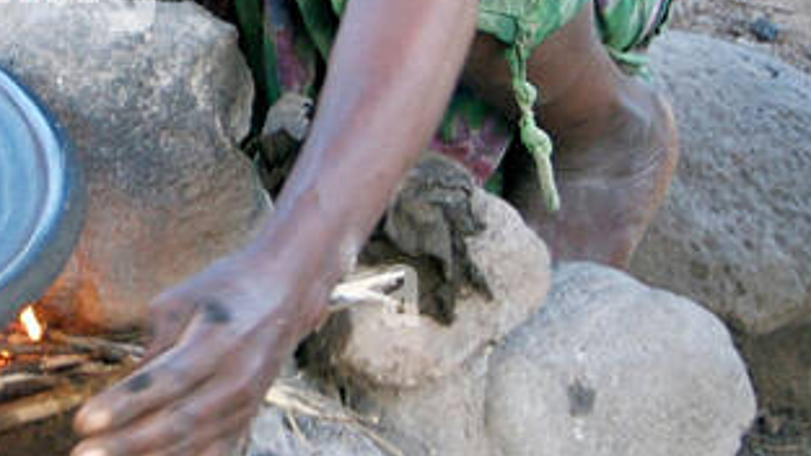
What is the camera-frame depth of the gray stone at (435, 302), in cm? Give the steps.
Opposite edges: (500, 196), (363, 403)
Physical size across the view ≈ 23.9 cm
Size in pixels = √((500 - 363)² + (403 - 196)²) = 248 px
Focal length ≈ 2610 px
Distance from the camera = focal length × physical size / size in pixels = 2610 × 23.9 / 248 = 251.5 cm
